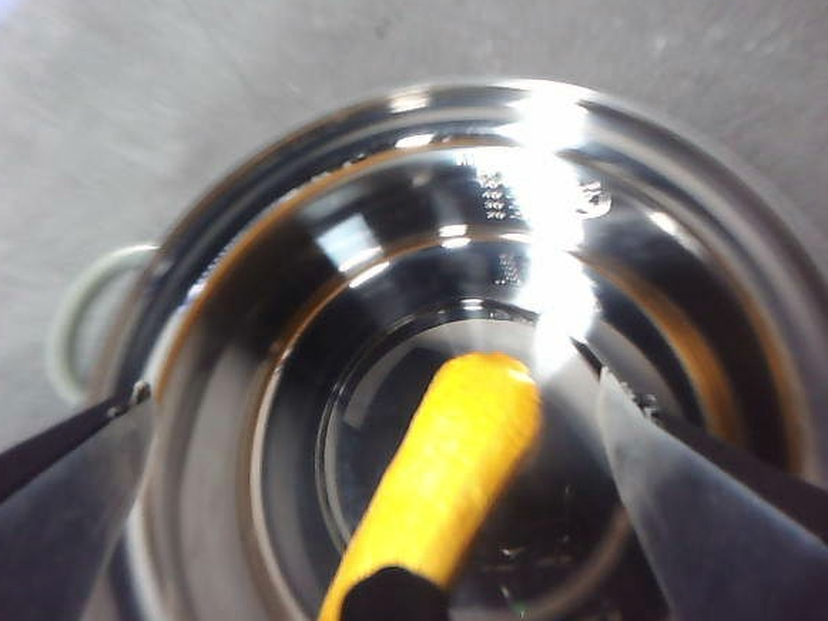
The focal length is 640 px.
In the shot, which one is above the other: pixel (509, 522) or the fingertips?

The fingertips.

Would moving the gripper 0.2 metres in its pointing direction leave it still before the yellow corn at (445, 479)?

No.

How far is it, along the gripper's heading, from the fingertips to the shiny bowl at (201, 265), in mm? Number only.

108

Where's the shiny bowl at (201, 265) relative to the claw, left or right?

left

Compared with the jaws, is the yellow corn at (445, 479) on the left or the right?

right

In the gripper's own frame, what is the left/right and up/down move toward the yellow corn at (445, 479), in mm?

22 to the right, 74 down

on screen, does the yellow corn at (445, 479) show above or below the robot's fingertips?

Below.

